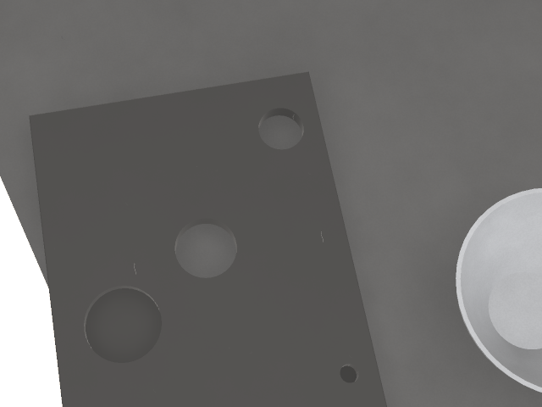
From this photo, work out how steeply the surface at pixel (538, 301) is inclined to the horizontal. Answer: 0°
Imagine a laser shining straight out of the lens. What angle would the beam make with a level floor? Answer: 71°
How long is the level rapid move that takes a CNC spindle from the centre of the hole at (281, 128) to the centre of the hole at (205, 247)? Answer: 7.3 centimetres
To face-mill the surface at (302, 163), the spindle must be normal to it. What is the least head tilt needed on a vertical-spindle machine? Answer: 0°
